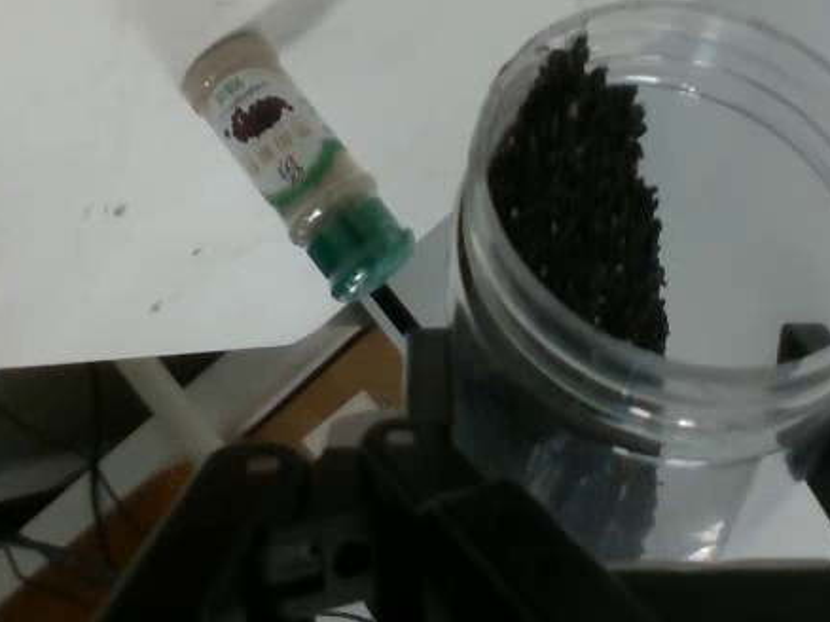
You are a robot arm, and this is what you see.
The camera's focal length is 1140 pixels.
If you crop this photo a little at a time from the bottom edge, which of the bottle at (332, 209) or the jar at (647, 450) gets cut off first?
the jar
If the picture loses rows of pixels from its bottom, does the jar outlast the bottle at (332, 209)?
no
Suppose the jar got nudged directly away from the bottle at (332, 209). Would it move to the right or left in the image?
right
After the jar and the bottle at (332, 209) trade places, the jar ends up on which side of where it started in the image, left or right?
left
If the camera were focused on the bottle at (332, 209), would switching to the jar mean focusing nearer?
yes
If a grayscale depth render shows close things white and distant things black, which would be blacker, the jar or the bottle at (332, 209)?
the bottle
